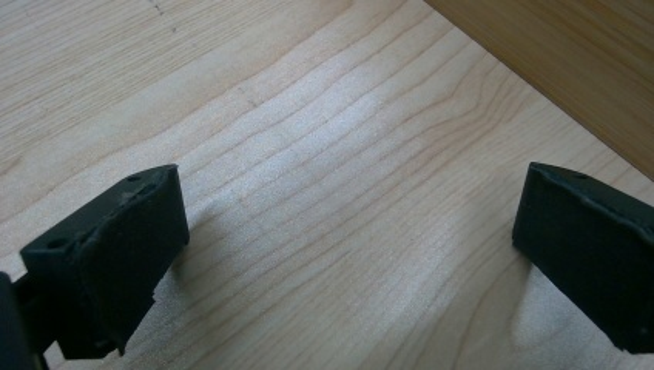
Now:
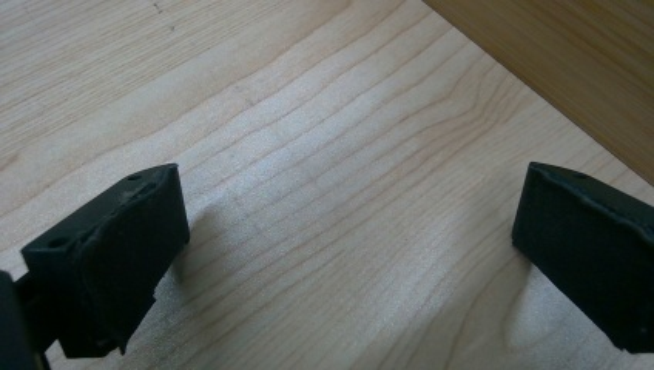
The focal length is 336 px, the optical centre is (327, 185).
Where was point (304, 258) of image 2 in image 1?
[310, 259]
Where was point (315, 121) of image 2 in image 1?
[319, 121]
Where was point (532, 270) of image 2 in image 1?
[536, 269]
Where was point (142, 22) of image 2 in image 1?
[144, 24]
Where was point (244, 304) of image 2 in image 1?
[251, 306]
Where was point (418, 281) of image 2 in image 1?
[424, 281]
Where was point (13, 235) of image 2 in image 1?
[17, 238]
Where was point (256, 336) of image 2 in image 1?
[263, 338]
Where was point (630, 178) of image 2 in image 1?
[633, 176]
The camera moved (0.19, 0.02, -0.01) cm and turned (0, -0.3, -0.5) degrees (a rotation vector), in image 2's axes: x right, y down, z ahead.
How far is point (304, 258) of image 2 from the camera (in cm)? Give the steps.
In image 1: (310, 259)
Lens distortion: small
Corrected for the turn = (310, 259) rotated by (0, 0.3, 0.5) degrees = (311, 259)
Shift in x = 311 - 304 = 7 px, too small to triangulate
Estimated depth ~ 9.2 cm
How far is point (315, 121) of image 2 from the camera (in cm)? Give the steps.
In image 1: (319, 121)
Lens distortion: small
Corrected for the turn = (319, 121) rotated by (0, 0.3, 0.5) degrees = (321, 121)
Shift in x = 321 - 315 = 6 px, too small to triangulate
Estimated depth ~ 10.9 cm
